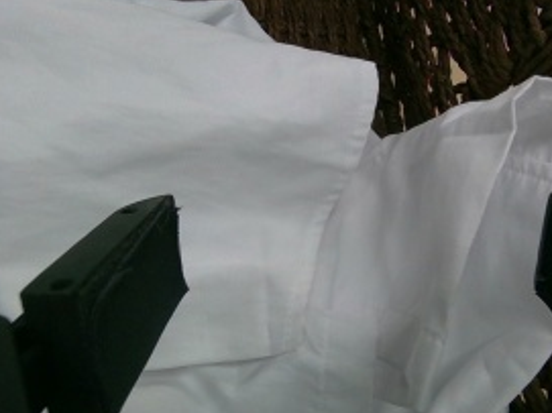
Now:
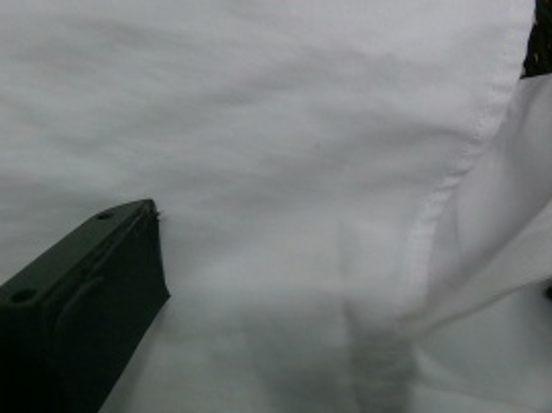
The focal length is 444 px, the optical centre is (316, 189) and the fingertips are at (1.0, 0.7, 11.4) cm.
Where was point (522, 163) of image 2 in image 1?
[383, 186]
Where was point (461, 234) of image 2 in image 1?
[341, 233]
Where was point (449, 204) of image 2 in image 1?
[334, 213]
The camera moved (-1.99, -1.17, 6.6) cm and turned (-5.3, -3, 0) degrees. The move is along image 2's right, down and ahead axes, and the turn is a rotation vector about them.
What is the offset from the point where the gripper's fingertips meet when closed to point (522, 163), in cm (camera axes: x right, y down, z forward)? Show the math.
In image 1: (383, 186)
Lens distortion: small
Without the rotation = (383, 186) rotated by (5.3, 3, 0) degrees = (407, 145)
Disparity in x = 407 - 522 = -115 px
Pixels from centre = 407 - 316 = 91 px
Depth = (focal length * move right - pixels from centre * move ahead) / disparity = (444 * (-1.99) - 91 * 6.6) / (-115) = (-883.56 - 600.6) / (-115) = -1484.16 / (-115) = 12.9 cm
Right of the camera = (x - centre x) * depth / focal length = (522 - 316) * 12.9 / 444 = 6.0 cm
Down from the camera = (y - centre y) * depth / focal length = (163 - 189) * 12.9 / 444 = -0.8 cm
From the fingertips = (right, down, depth) - fingertips = (6.0, -0.8, 12.9) - (1.0, 0.7, 11.4) = (5.0, -1.5, 1.5) cm
Between the fingers? no
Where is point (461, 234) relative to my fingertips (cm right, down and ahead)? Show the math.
In image 1: (341, 233)
Lens distortion: small
Without the rotation = (341, 233) rotated by (5.3, 3, 0) degrees = (364, 192)
Disparity in x = 364 - 461 = -97 px
Pixels from centre = 364 - 316 = 48 px
Depth = (focal length * move right - pixels from centre * move ahead) / disparity = (444 * (-1.99) - 48 * 6.6) / (-97) = (-883.56 - 316.8) / (-97) = -1200.36 / (-97) = 12.4 cm
Right of the camera = (x - centre x) * depth / focal length = (461 - 316) * 12.4 / 444 = 4.0 cm
Down from the camera = (y - centre y) * depth / focal length = (234 - 189) * 12.4 / 444 = 1.3 cm
From the fingertips = (right, down, depth) - fingertips = (4.0, 1.3, 12.4) - (1.0, 0.7, 11.4) = (3.0, 0.6, 1.0) cm
Between the fingers? maybe
